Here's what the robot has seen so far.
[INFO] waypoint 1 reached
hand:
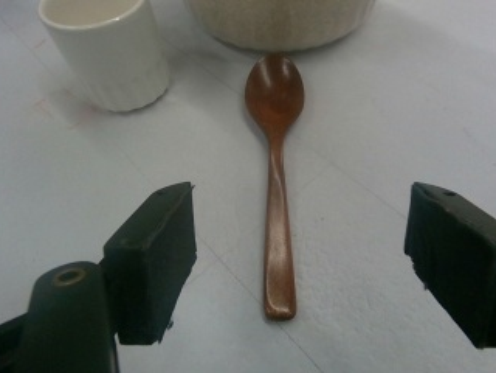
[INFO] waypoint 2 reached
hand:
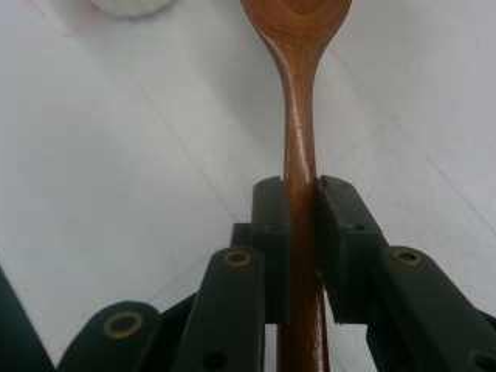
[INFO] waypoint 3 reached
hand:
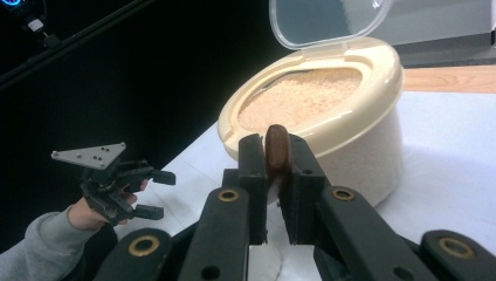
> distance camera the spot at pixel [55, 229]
approximately 0.406 meters
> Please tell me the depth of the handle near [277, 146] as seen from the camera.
approximately 0.089 meters
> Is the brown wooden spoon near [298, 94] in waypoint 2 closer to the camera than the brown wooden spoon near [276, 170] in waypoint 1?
yes
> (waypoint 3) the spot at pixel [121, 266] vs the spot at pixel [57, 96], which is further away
the spot at pixel [57, 96]
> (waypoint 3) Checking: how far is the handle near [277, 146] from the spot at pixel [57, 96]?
approximately 1.181 meters
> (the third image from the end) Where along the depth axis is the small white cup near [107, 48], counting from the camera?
approximately 0.204 meters
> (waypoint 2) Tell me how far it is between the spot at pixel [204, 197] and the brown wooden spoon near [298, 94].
approximately 0.080 meters
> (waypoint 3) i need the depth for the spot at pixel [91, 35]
approximately 1.010 meters
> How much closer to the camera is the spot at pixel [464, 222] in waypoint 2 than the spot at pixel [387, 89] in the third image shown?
0.057 meters
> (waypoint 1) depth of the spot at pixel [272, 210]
approximately 0.191 meters
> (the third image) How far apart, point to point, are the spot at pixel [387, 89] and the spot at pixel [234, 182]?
approximately 0.179 meters
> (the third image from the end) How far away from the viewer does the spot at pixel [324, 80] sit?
approximately 0.256 meters
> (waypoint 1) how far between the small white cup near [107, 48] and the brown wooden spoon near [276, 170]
approximately 0.123 meters
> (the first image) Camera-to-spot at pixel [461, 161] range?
approximately 0.206 meters
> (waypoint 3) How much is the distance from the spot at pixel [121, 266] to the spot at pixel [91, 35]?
approximately 1.214 meters
